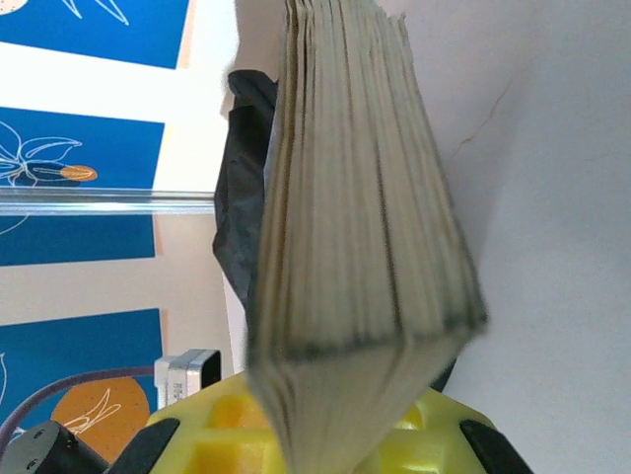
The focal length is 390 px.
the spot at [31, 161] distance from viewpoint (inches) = 25.5
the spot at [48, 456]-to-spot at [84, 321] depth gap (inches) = 19.7
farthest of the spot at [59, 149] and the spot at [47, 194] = spot at [47, 194]
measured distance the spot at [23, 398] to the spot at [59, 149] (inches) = 16.7
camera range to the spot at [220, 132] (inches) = 26.3
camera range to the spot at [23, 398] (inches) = 25.5
